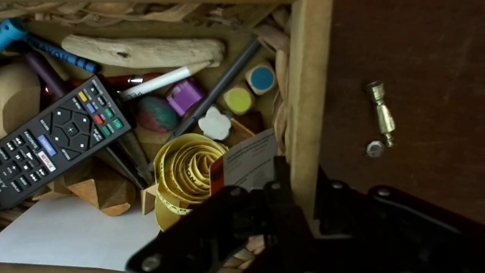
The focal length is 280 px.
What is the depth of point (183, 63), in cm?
19.9
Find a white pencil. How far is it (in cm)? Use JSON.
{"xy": [162, 81], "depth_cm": 20.6}
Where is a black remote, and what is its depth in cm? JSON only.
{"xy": [60, 140], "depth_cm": 20.9}
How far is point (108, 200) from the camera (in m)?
0.234
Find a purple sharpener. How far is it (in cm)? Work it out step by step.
Location: (185, 94)
Endpoints: (171, 106), (199, 83)
Size in pixels = √((199 − 171)² + (106 − 83)²) = 36 px
Real size ≈ 2.9 cm
Distance = focal length × real size / size in pixels = 280 × 2.9 / 36 = 22.6 cm
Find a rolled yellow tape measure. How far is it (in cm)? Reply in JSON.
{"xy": [189, 171], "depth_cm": 21.2}
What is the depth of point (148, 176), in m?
0.241
